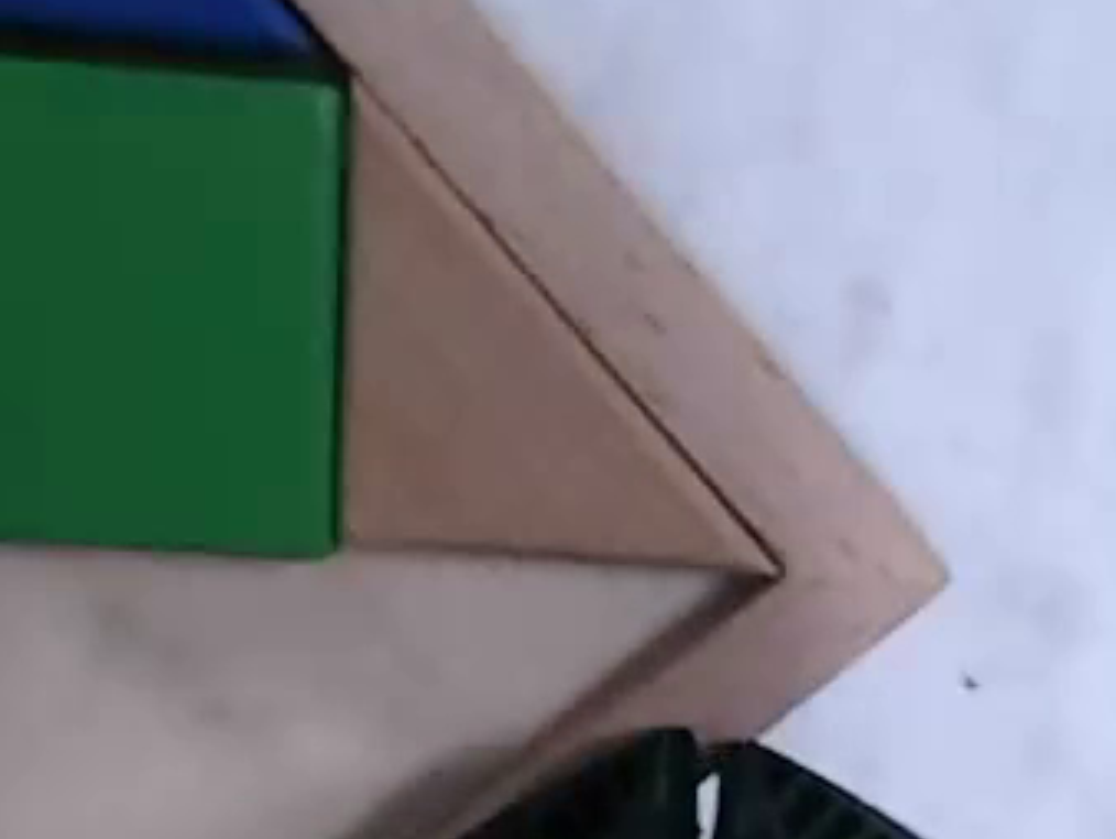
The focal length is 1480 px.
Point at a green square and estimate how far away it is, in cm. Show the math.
Pixel: (97, 249)
Endpoints: (89, 543), (98, 64)
Apparent size = √((98 − 89)² + (543 − 64)²) = 479 px
Actual size ≈ 3.7 cm
Distance from the camera = focal length × actual size / apparent size = 1480 × 3.7 / 479 = 11.4 cm
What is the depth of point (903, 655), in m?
0.127
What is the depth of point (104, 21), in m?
0.113
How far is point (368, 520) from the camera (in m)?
0.123
